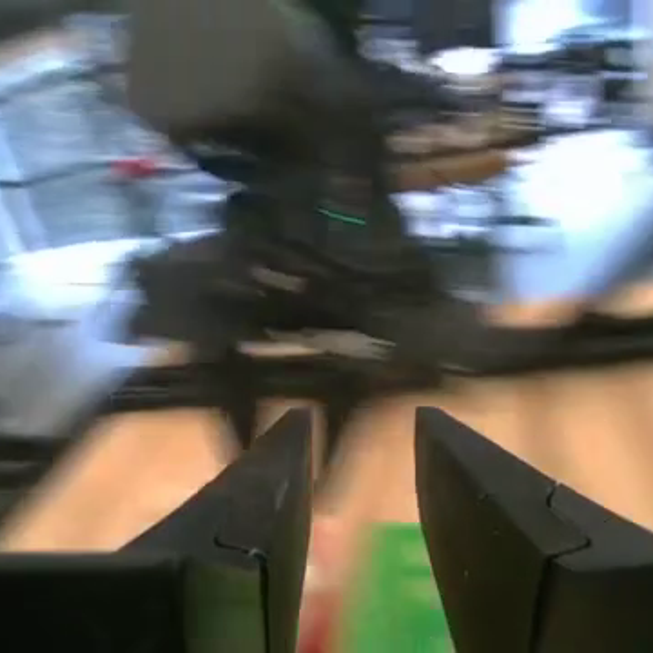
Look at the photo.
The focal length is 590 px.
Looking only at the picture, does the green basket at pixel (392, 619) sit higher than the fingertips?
No.
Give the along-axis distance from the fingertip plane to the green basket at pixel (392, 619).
The green basket at pixel (392, 619): 157 millimeters.
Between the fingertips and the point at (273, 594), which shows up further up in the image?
The fingertips are further up in the image.
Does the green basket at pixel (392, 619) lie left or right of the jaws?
Right, that's it.
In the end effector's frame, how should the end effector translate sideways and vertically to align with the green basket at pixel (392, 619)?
You'd move 31 millimeters right and 208 millimeters down.
